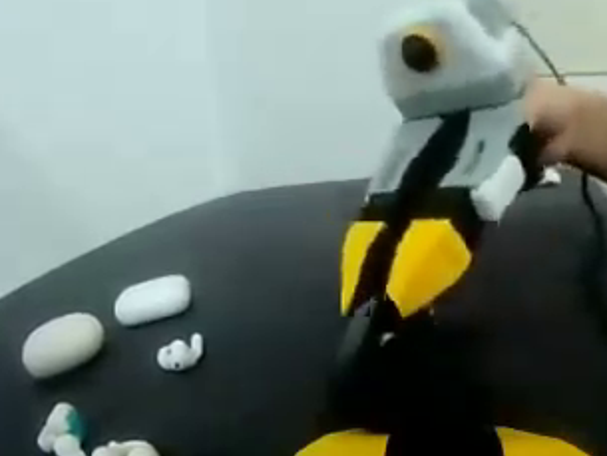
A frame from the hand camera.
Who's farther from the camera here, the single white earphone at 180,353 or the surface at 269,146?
surface at 269,146

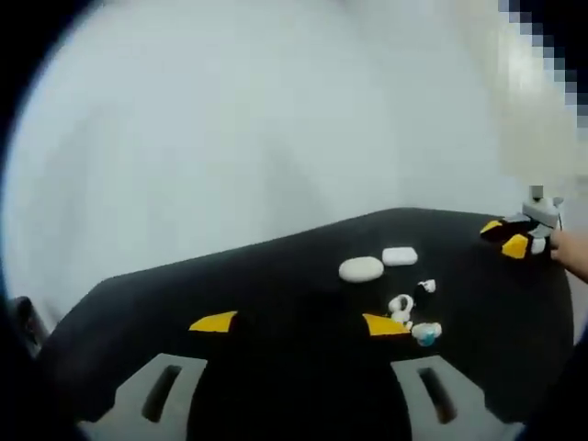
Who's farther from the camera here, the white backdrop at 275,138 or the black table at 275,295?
white backdrop

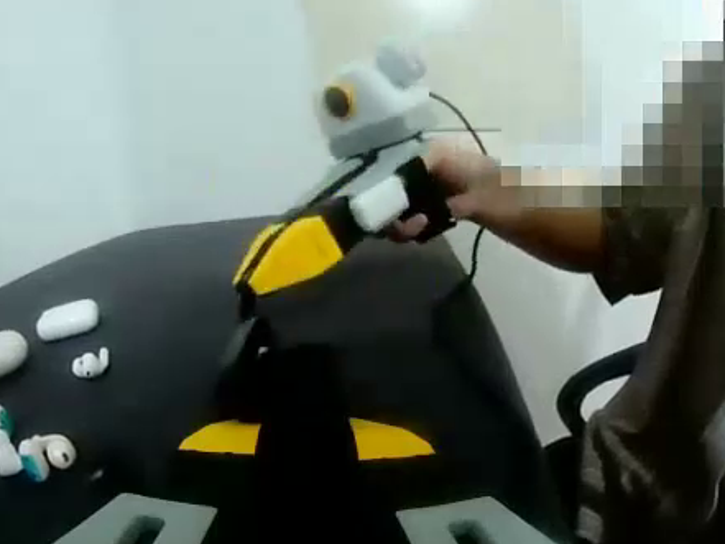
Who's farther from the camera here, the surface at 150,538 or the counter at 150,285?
counter at 150,285

